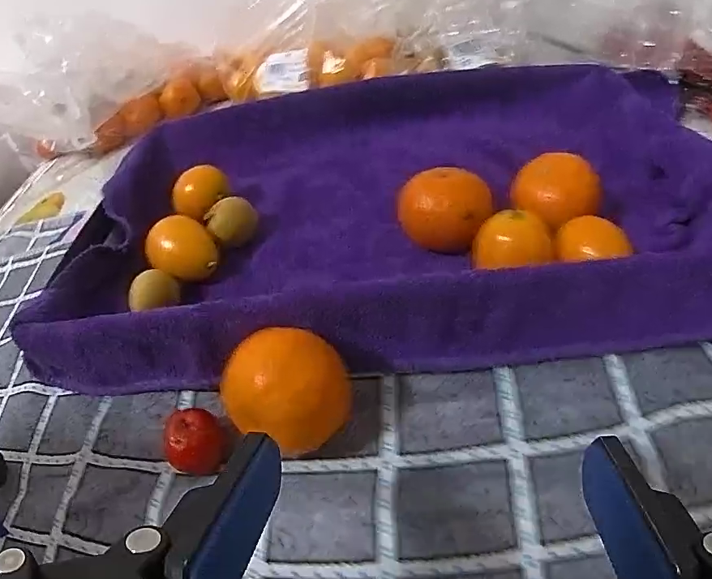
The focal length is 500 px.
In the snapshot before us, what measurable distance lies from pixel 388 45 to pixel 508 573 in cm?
39.6

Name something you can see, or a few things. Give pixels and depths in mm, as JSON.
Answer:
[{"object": "purple towel-lined tray", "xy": [504, 319], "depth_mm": 165}, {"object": "small red fruit", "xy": [194, 441], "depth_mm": 161}]

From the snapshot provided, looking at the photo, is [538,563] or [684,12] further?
[684,12]

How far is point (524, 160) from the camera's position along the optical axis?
0.869 feet

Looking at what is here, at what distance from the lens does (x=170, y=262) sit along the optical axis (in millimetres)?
229

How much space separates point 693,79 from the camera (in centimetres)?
28.8

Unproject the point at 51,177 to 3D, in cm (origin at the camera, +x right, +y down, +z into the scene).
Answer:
(-31.7, -11.6, 43.7)

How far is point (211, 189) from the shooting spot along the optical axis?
26.8cm

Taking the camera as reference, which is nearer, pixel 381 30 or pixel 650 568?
pixel 650 568

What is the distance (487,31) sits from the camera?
0.331 metres

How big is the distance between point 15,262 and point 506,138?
0.362 meters

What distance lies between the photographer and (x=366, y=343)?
17.4 centimetres

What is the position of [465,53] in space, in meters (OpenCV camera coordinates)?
(0.077, -0.181, 0.344)

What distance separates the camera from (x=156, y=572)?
65mm

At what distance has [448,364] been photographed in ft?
0.575

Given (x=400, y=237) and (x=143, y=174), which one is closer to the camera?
(x=400, y=237)

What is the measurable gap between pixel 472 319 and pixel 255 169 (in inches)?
8.11

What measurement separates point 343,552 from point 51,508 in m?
0.125
